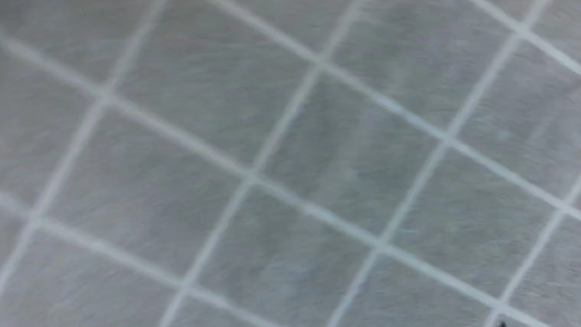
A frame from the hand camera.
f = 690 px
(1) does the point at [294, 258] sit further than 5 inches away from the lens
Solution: Yep.
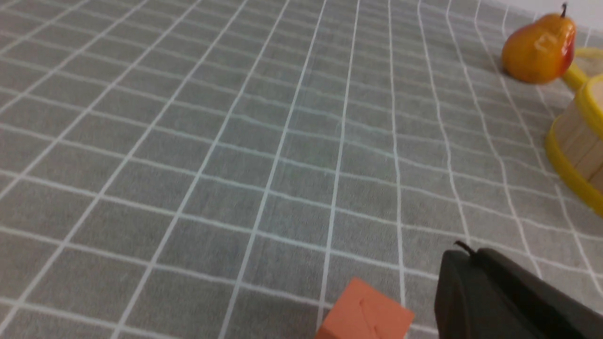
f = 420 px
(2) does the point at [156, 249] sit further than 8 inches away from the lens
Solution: Yep.
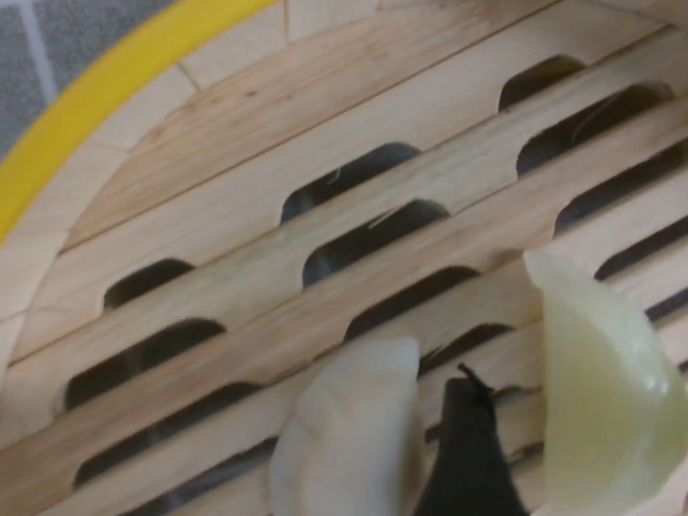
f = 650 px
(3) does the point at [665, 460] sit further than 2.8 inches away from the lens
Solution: Yep.
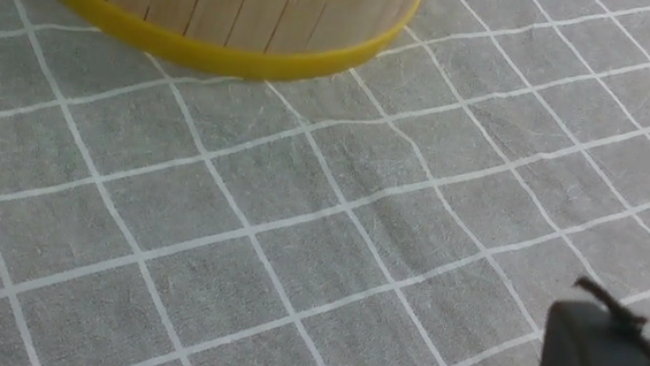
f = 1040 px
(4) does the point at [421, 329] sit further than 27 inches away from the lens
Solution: Nope.
